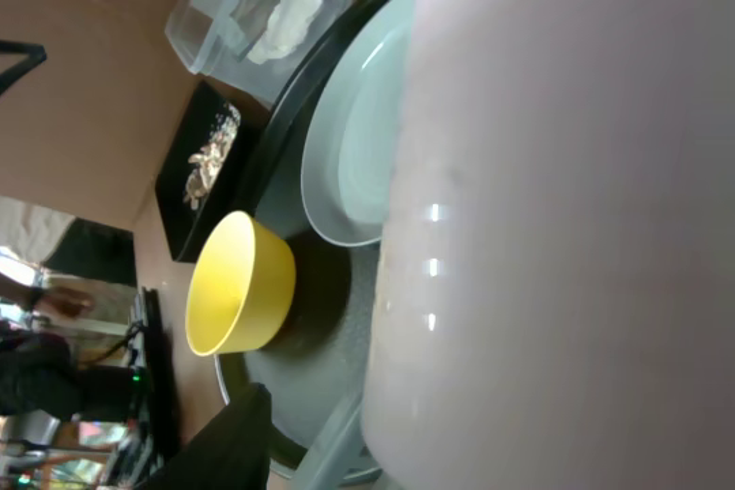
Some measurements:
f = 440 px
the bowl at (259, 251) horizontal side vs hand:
left
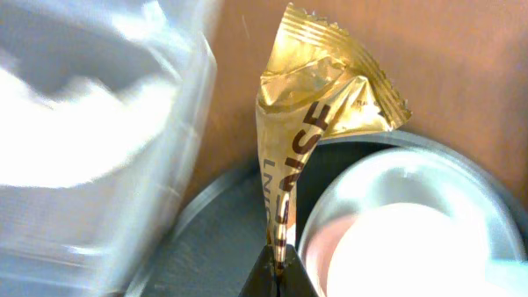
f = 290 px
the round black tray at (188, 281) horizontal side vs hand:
left
